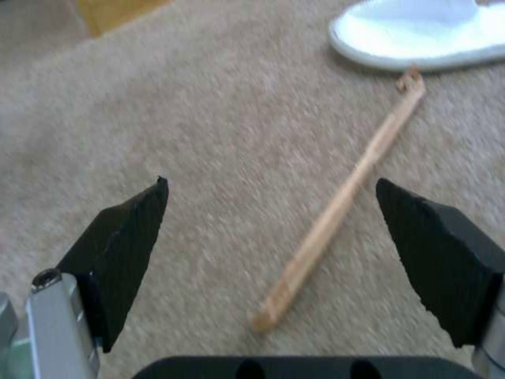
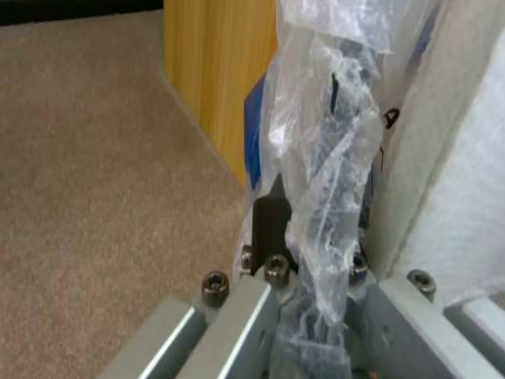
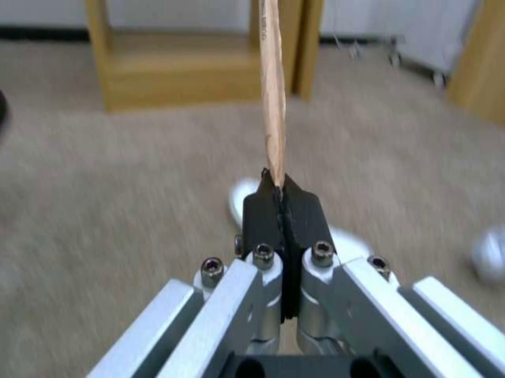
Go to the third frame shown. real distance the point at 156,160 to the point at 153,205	5.0in.
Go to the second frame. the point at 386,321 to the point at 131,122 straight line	26.9in.
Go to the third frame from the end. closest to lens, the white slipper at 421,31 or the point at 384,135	The point at 384,135.
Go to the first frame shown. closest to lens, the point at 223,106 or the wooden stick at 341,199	The wooden stick at 341,199.
